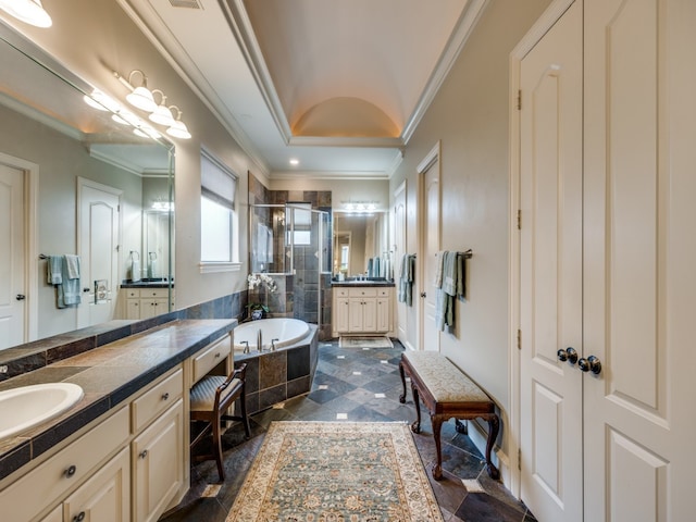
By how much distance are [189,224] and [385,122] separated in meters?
2.88

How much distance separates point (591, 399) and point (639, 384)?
0.22 m

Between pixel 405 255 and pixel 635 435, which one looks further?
pixel 405 255

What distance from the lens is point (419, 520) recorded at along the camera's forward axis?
1.37 metres

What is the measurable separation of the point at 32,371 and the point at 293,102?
338 centimetres

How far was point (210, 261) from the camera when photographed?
2.78 m

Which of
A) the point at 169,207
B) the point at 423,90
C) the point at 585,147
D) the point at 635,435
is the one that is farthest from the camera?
the point at 423,90

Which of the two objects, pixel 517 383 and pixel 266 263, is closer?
pixel 517 383

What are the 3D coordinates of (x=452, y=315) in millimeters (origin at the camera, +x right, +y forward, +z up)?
(840, 2182, -440)

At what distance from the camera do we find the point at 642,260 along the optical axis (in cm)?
88

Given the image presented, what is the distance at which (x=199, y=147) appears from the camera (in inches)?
94.4

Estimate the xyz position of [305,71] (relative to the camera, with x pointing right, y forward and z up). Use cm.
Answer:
(-48, 304, 212)

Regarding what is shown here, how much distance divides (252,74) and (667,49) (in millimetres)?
2421

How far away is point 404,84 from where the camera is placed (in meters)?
3.03

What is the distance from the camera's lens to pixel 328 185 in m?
4.70

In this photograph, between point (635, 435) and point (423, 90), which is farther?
point (423, 90)

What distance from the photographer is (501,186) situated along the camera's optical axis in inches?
62.3

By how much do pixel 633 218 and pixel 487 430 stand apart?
153cm

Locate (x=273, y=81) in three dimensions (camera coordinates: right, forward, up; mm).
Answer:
(-739, 2703, 1785)

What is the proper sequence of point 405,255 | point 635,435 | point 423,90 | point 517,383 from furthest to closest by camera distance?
1. point 405,255
2. point 423,90
3. point 517,383
4. point 635,435

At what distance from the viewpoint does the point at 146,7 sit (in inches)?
64.6

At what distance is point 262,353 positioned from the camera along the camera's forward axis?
2432 millimetres

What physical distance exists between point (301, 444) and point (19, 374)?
154 centimetres
